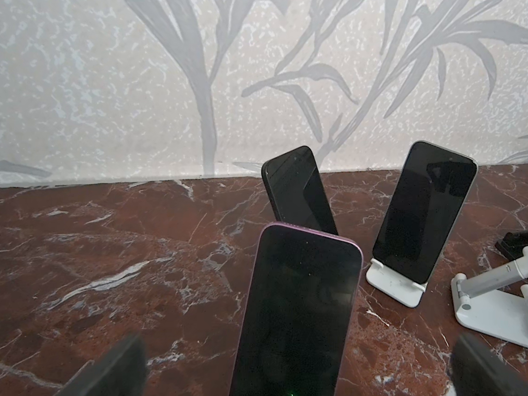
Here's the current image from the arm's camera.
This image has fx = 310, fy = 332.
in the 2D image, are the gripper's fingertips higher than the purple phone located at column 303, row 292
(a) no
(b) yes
a
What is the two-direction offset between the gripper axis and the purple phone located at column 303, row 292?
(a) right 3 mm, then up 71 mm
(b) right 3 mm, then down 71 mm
b
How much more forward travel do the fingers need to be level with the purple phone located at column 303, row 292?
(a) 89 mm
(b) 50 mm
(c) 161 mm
a
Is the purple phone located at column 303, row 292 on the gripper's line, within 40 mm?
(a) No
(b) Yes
a
